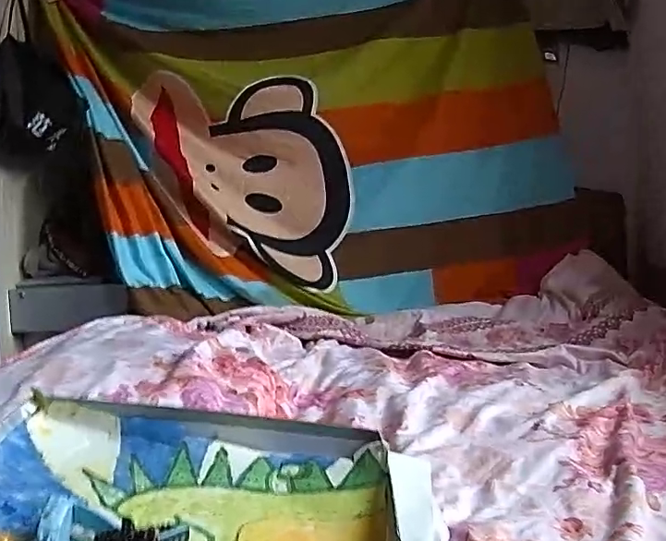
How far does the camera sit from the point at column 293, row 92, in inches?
66.8 in.
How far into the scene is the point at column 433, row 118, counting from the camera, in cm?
That's 176.3 cm.
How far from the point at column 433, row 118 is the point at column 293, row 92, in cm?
I'd say 43.9 cm.
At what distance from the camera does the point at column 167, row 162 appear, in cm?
About 161.8 cm from the camera.
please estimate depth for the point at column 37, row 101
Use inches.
It's about 53.3 in away.
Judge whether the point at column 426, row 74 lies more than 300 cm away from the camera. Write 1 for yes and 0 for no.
0
